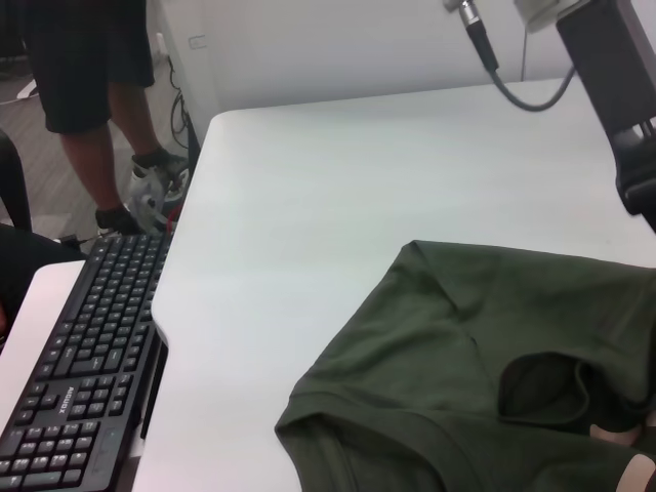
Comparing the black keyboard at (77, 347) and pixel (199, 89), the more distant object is pixel (199, 89).
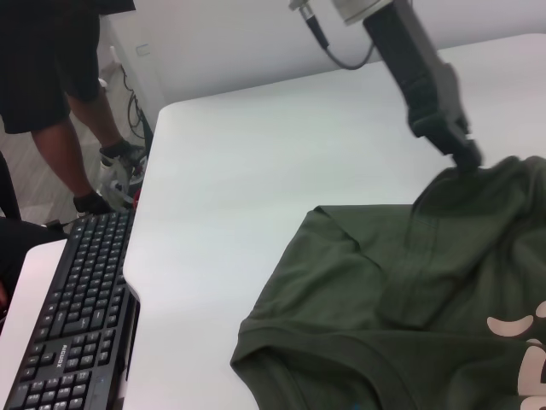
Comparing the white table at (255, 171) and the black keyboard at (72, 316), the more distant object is the black keyboard.
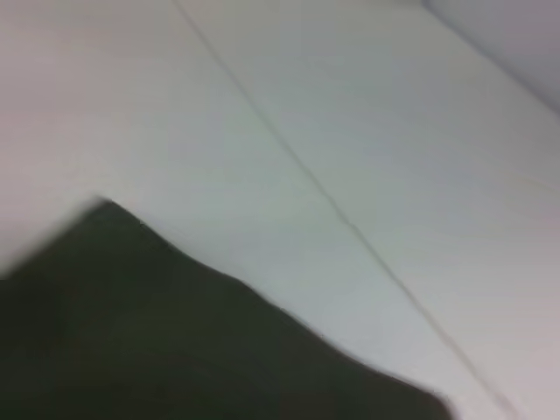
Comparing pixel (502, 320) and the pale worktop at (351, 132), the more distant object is the pale worktop at (351, 132).
